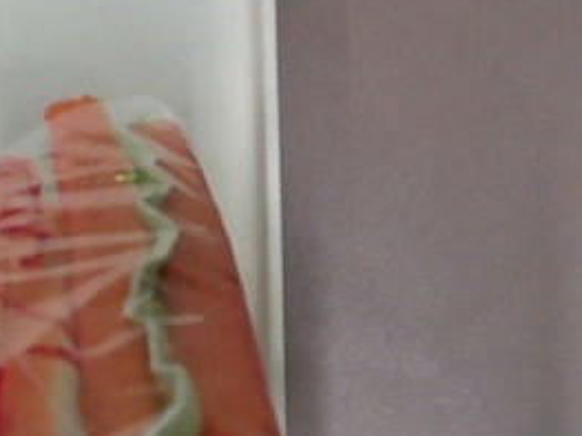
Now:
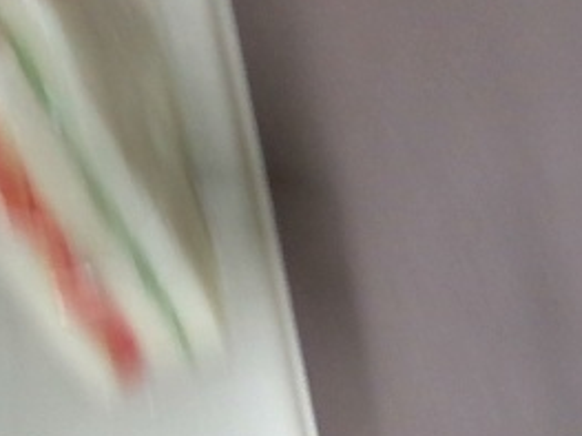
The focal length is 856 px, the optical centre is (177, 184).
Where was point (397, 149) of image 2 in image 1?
out of view
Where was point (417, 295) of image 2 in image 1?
out of view
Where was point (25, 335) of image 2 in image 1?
out of view
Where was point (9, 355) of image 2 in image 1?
out of view
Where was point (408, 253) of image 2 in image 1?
out of view
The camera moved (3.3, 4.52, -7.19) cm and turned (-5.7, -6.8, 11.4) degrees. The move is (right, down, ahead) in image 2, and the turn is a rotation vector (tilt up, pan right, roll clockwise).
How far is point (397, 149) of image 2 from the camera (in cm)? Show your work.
Same point in image 1: out of view, so can't triangulate
Depth by eye ≈ 27.5 cm
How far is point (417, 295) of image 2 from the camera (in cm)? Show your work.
Same point in image 1: out of view, so can't triangulate
Depth by eye ≈ 27.6 cm
